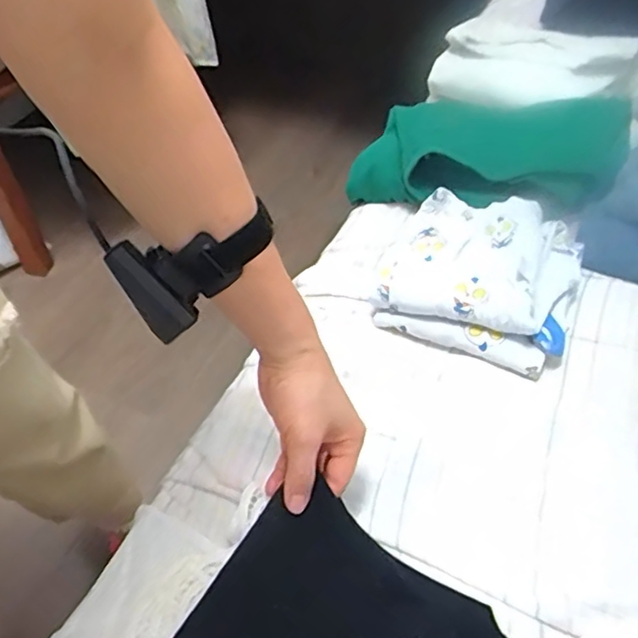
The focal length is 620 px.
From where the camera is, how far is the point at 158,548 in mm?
468

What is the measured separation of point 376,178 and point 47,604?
0.806 m

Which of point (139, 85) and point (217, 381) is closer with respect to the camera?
point (139, 85)

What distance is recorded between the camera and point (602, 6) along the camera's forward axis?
1078mm

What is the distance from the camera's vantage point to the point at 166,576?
0.448 meters

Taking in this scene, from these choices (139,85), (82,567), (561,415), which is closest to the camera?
(139,85)

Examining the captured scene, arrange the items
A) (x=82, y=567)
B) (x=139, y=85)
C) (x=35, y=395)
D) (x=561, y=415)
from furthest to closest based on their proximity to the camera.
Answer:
(x=82, y=567)
(x=35, y=395)
(x=561, y=415)
(x=139, y=85)

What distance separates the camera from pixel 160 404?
3.678 ft

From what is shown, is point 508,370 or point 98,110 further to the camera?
point 508,370

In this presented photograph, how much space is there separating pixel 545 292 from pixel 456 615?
29.5cm

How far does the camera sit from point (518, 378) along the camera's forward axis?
53.4 centimetres

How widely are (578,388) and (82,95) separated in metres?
0.442

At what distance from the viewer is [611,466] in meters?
0.481

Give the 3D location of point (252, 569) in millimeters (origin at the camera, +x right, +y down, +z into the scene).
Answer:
(-43, 160, 397)

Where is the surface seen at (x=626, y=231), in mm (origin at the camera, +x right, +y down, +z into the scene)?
(297, -85, 597)

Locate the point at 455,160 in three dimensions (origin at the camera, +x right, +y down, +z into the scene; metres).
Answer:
(0.147, -0.170, 0.664)

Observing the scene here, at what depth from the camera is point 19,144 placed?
132.7cm

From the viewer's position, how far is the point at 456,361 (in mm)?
558

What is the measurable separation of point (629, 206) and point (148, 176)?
0.472m

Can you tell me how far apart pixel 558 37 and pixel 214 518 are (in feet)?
2.339

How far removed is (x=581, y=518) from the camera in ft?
1.495

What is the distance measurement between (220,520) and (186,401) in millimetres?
622

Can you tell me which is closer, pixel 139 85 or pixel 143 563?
pixel 139 85
